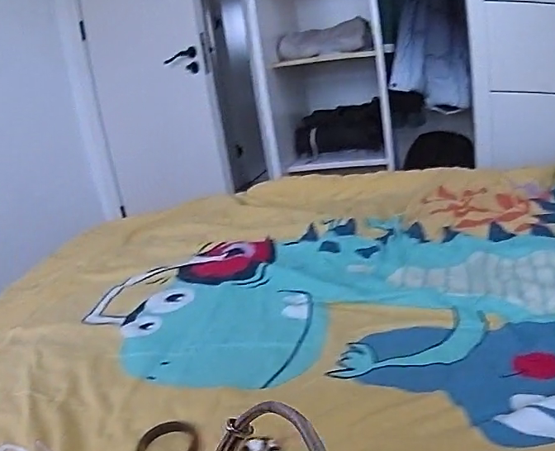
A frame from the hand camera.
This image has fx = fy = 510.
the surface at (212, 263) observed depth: 97 cm.
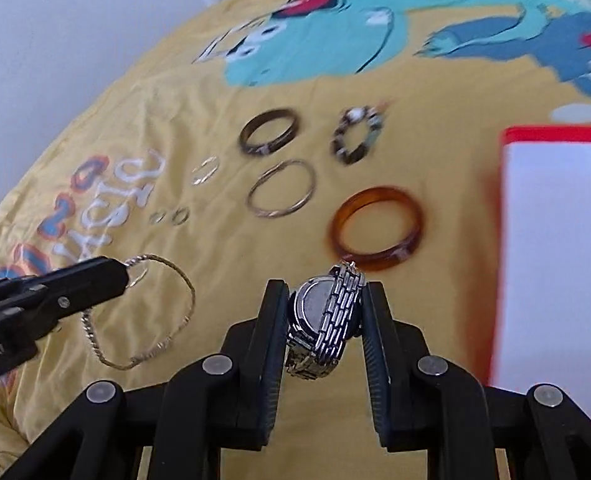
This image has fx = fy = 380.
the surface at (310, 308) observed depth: 12 cm.
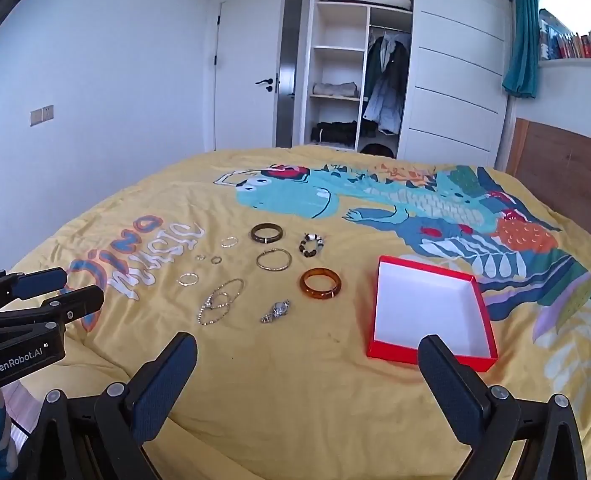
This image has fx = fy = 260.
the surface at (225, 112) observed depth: 214 cm.
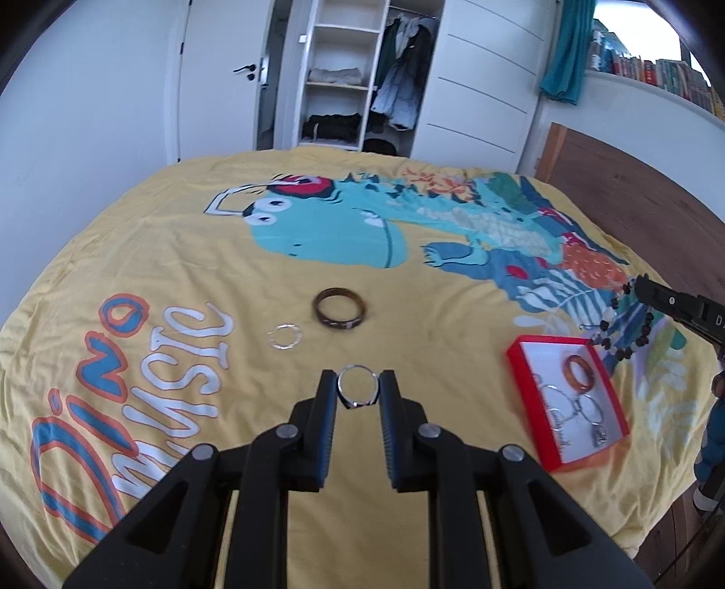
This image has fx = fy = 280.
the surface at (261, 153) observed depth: 98 cm.
